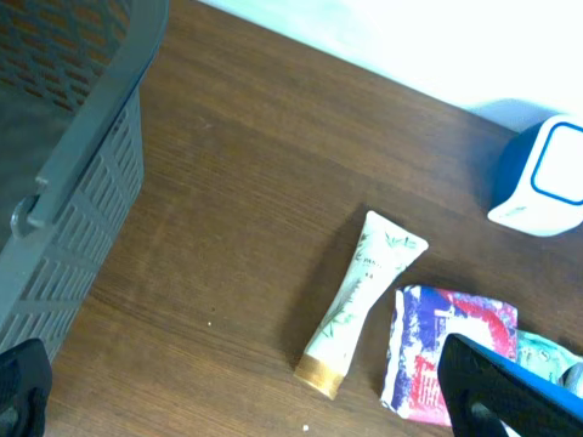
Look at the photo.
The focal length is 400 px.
How far forward must the end effector still travel before its fingertips come level with the grey basket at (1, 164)? Approx. 336 millimetres.
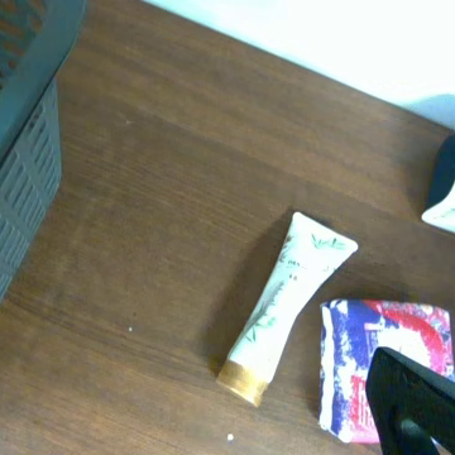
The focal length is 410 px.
How far forward must the end effector still travel before its fingertips come level with the tube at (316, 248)? Approx. 329 millimetres.
